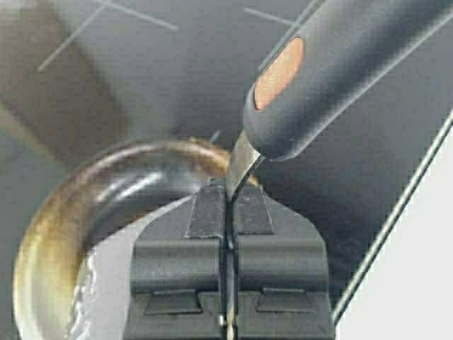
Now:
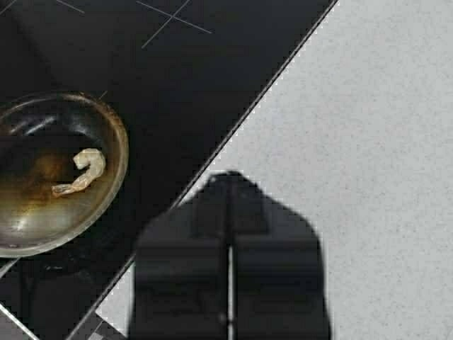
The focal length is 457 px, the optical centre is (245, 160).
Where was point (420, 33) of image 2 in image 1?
out of view
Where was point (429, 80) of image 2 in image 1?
out of view
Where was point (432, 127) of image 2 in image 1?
out of view
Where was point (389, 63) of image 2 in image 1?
out of view
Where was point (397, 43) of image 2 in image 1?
out of view
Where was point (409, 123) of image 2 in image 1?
out of view
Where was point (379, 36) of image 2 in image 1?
out of view
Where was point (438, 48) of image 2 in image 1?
out of view
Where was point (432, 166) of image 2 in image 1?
out of view
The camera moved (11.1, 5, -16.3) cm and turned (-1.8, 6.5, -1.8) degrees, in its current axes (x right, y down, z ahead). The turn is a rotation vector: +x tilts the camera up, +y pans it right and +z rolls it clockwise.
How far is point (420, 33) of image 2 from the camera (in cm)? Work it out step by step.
Match in image 1: out of view, so can't triangulate
Estimated depth ≈ 53.9 cm
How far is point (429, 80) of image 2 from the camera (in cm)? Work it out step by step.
Match in image 1: out of view, so can't triangulate
Estimated depth ≈ 50.3 cm
